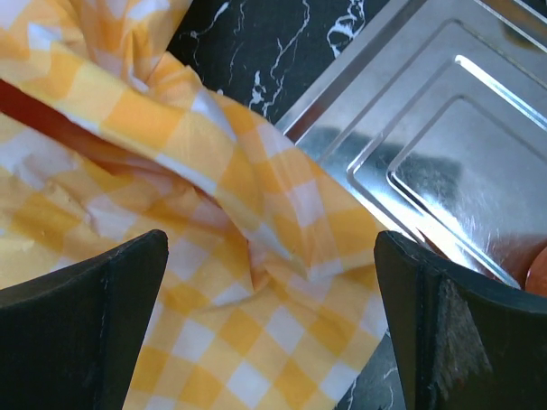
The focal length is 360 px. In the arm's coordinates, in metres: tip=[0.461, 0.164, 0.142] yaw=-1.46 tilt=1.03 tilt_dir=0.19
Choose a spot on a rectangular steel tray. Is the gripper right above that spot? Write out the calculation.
Rectangular steel tray: at (442, 116)
Going straight down, the gripper lands at: (274, 237)
Offset right in the picture ≈ 0.112 m
Offset up in the picture ≈ 0.093 m
Picture right, in the arm's axes = (cos(yaw), sin(yaw)) = (cos(-1.46), sin(-1.46)) = (0.111, -0.994)
Picture up, in the arm's axes = (-sin(yaw), cos(yaw)) = (0.994, 0.111)
Move = offset right × picture right + offset up × picture up = 0.112 × (0.111, -0.994) + 0.093 × (0.994, 0.111) = (0.105, -0.101) m
New position = tip + move = (0.461, 0.164) + (0.105, -0.101) = (0.566, 0.063) m
Length of the move = √(0.105² + (-0.101)²) = 0.146 m
Lined up (within 0.02 m)? 0.146 ≥ 0.02, so no
